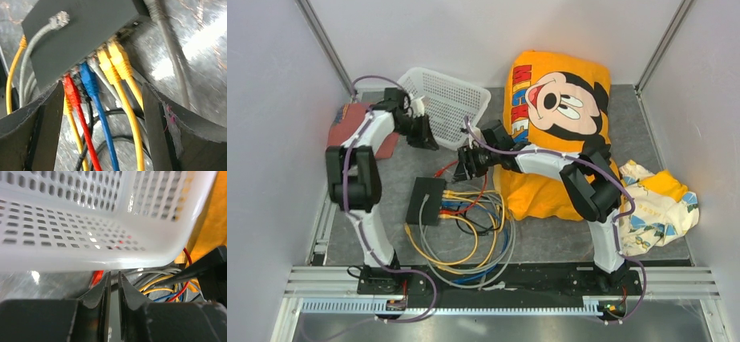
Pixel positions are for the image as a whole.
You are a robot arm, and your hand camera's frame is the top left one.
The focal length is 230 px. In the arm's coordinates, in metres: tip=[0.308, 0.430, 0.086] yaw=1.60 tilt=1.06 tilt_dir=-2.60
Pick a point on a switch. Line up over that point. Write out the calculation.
Switch: pixel (83, 3)
Going straight down, the gripper lands at: (157, 79)
Offset right in the image ≈ -0.063 m
Offset up in the image ≈ 0.072 m
Image right, in the arm's axes = (cos(yaw), sin(yaw)) = (cos(1.60), sin(1.60)) = (-0.029, 1.000)
Image up, in the arm's axes = (-sin(yaw), cos(yaw)) = (-1.000, -0.029)
Move = offset right × image right + offset up × image up = -0.063 × (-0.029, 1.000) + 0.072 × (-1.000, -0.029) = (-0.070, -0.065) m
New position = tip + move = (0.308, 0.430) + (-0.070, -0.065) = (0.238, 0.365) m
Distance to move = √((-0.070)² + (-0.065)²) = 0.096 m
Lined up to begin with (within 0.02 m)? 0.096 ≥ 0.02, so no
